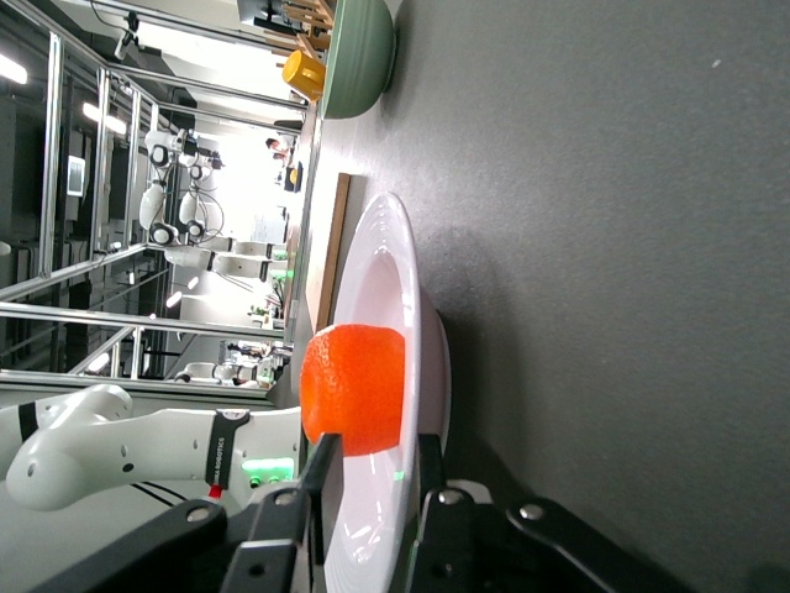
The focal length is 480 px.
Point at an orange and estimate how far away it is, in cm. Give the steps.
Location: (353, 389)
Opposite edges: (350, 456), (353, 324)
Size in pixels = sqrt((353 - 350)^2 + (456 - 324)^2) = 132 px
Physical size ≈ 5.7 cm
Depth = focal length * physical size / size in pixels = 480 * 5.7 / 132 = 20.7 cm
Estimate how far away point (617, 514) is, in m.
0.114
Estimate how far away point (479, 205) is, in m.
0.214
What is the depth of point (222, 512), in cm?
11.7
